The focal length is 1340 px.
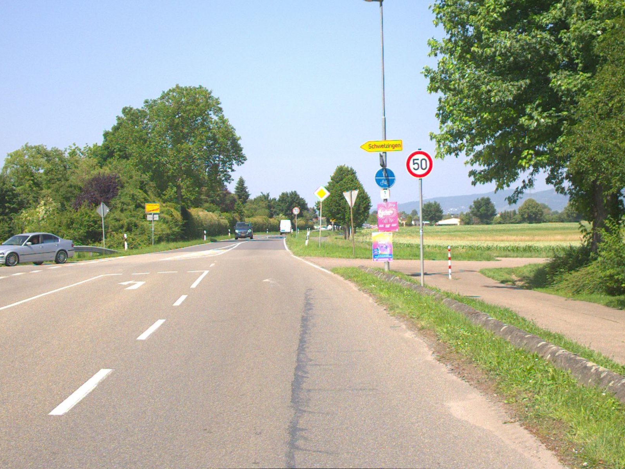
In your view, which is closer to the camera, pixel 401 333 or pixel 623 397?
pixel 623 397

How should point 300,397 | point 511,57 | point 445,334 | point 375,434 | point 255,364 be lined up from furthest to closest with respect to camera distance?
point 511,57 > point 445,334 > point 255,364 > point 300,397 > point 375,434

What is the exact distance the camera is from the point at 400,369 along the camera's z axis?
13.0 meters

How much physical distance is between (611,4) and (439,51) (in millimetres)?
7387

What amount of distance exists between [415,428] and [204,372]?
336cm

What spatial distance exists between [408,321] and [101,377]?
7130 mm

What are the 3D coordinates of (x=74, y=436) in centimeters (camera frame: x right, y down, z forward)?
(-162, 136, 910)

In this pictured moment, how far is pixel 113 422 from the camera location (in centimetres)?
970

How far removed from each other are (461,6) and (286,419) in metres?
23.6

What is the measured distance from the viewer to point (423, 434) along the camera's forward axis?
9229 mm

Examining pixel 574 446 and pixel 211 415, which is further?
pixel 211 415

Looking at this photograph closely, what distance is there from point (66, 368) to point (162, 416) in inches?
131

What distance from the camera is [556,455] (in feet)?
27.5

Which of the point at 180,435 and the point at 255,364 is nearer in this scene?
the point at 180,435

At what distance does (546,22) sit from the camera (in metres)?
32.0

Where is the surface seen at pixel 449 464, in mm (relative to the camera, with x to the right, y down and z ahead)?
(836, 1394, 8179)

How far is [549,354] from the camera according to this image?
12.6m

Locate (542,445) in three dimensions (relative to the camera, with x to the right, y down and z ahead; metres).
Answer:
(1.51, 1.37, 8.76)

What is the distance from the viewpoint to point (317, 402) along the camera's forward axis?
10.6 m

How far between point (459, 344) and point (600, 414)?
5.87 meters

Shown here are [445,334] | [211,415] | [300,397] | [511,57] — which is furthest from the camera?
[511,57]

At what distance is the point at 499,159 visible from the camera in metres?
36.1

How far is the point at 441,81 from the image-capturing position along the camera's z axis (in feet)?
107
